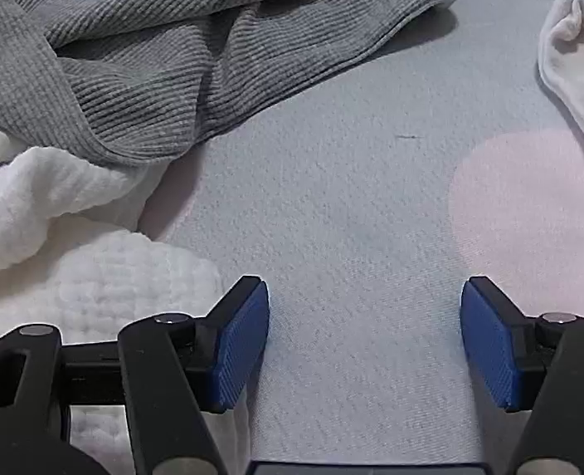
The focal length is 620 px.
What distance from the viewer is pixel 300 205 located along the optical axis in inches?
7.50

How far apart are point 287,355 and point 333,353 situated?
0.01 metres

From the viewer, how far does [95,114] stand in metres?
0.18

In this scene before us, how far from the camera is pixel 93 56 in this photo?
0.646ft

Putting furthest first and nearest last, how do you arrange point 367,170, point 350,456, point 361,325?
1. point 367,170
2. point 361,325
3. point 350,456

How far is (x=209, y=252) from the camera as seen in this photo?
0.19m

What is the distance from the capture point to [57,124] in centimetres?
16.5

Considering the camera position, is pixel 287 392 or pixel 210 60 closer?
pixel 287 392

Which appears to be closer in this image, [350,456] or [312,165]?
[350,456]

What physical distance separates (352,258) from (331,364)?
33mm

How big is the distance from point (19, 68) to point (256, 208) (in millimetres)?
86

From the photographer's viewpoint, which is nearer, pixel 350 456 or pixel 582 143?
pixel 350 456

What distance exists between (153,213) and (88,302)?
0.163ft

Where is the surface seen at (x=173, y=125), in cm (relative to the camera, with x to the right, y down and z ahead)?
(-3.7, -3.4, 18.9)

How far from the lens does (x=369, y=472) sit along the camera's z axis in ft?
0.21

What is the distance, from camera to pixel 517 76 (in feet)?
0.68

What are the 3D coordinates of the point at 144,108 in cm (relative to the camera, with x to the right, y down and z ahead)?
(-4.6, -3.8, 18.2)

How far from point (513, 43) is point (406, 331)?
5.08 inches

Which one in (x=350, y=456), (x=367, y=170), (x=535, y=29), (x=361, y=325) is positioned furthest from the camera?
(x=535, y=29)

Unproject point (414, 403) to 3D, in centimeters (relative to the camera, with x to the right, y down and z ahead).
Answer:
(2.9, 4.2, 14.7)

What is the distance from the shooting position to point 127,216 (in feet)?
0.60

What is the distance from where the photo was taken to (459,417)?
142 millimetres

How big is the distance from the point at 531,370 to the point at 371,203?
0.322 ft
